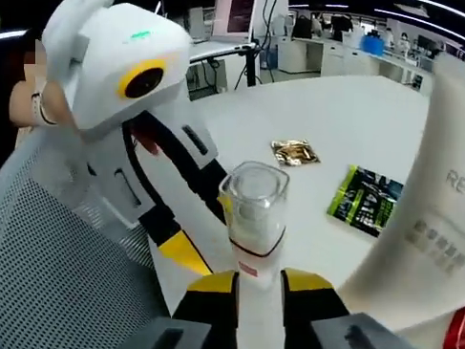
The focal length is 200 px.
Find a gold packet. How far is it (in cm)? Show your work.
Position in the image: (295, 152)
Endpoints: (274, 153), (314, 153)
Apparent size = 314 − 274 = 40 px
Actual size ≈ 6.4 cm
Depth = focal length × actual size / apparent size = 200 × 6.4 / 40 = 32.0 cm
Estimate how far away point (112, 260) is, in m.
0.181
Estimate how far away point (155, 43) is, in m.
0.062
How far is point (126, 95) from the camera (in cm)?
7.3
